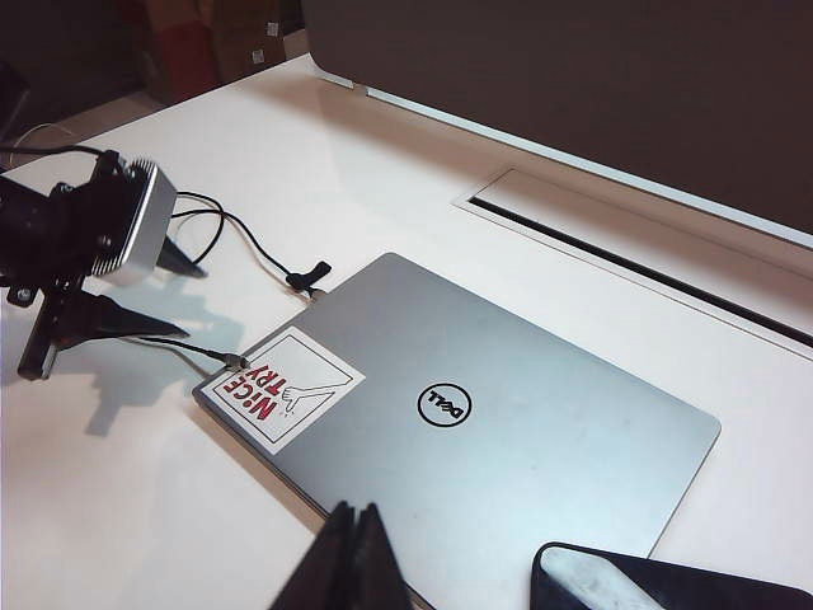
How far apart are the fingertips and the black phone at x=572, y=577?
Approximately 28.2 centimetres
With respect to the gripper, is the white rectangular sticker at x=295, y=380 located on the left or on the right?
Left
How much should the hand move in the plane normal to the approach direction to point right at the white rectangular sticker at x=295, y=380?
Left: 9.0 centimetres; down: 20.6 centimetres
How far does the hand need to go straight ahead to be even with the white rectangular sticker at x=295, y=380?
Approximately 28.9 centimetres
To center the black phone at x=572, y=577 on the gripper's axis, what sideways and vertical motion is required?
Right: 9.6 centimetres; down: 22.5 centimetres
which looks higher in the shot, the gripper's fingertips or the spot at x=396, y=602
The gripper's fingertips
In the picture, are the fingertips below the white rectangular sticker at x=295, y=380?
Yes
